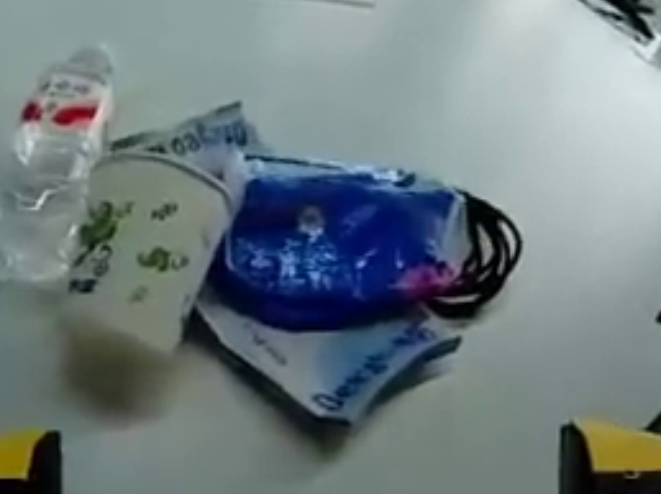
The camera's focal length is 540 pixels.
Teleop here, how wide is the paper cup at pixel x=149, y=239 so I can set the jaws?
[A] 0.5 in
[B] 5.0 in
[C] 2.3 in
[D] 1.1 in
[C]
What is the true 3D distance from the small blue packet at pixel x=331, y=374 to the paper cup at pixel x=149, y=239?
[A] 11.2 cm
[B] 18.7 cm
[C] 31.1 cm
[A]
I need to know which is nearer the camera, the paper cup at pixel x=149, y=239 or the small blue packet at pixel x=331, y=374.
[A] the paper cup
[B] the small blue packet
[A]
